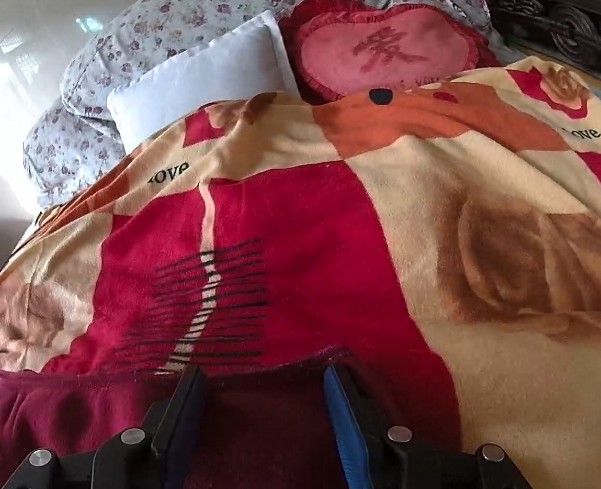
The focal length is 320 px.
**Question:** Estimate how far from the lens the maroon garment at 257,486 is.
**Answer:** Roughly 8.1 centimetres from the viewpoint.

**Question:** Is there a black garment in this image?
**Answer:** No.

